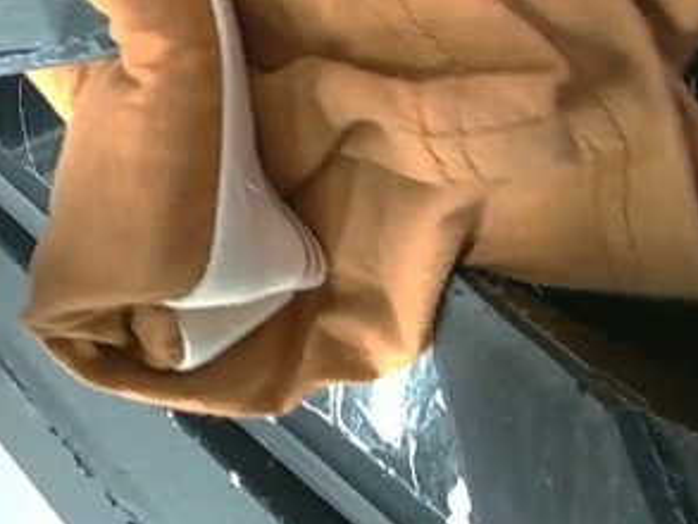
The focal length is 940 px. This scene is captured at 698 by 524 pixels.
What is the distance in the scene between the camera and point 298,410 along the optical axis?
0.215m

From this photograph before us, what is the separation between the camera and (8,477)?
0.410m

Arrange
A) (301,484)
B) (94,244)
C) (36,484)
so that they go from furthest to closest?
(36,484) → (301,484) → (94,244)

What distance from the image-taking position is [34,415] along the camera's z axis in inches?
13.13

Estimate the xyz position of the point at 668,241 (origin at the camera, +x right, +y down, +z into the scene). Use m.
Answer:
(0.036, -0.003, 0.114)

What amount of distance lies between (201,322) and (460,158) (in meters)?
0.042

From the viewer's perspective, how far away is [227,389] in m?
0.145

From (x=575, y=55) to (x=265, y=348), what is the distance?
0.066 meters

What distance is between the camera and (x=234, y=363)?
144 millimetres

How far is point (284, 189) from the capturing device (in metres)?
0.136

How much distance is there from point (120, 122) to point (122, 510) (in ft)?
0.698

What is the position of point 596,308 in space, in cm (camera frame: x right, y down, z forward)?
(3.4, 0.6, 13.8)

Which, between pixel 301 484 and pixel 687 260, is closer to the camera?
pixel 687 260

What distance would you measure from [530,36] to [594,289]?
3.9 centimetres

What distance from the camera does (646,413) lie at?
91mm

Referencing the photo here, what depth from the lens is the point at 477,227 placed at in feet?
0.427

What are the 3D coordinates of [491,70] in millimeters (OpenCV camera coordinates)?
(16, -22, 110)

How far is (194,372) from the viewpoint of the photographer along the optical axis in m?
0.142

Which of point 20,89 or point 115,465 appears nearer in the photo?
point 20,89

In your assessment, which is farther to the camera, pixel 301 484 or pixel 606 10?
pixel 301 484

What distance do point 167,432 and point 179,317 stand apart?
0.459 feet

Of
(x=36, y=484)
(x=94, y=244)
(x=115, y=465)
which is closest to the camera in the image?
(x=94, y=244)

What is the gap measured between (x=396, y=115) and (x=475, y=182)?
13 millimetres
